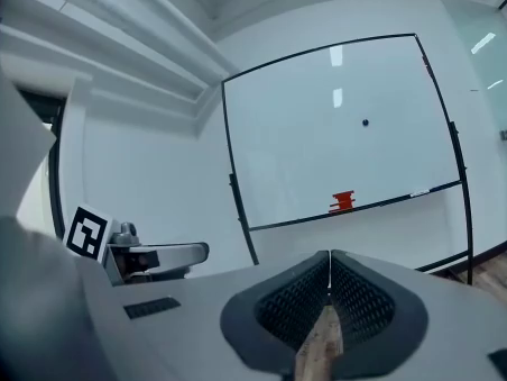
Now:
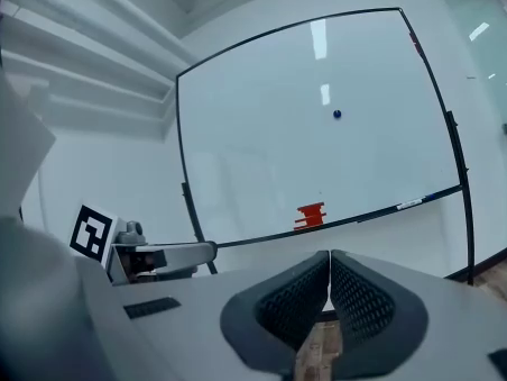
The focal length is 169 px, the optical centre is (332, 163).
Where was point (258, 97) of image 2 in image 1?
[301, 105]
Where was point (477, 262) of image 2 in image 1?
[476, 253]
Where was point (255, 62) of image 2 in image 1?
[296, 76]
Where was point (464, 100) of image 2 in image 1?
[467, 110]
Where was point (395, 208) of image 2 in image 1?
[408, 196]
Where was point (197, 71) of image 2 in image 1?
[241, 79]
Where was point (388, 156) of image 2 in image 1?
[403, 155]
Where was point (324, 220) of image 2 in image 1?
[354, 205]
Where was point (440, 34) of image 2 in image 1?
[447, 50]
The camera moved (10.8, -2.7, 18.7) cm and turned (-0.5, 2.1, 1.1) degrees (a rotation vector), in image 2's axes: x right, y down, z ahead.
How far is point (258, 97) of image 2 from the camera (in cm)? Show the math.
Match in image 1: (301, 105)
Lens distortion: too large to triangulate
Depth ≈ 64.5 cm
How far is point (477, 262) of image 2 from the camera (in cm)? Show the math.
Match in image 1: (476, 253)
Lens distortion: too large to triangulate
Depth ≈ 89.5 cm
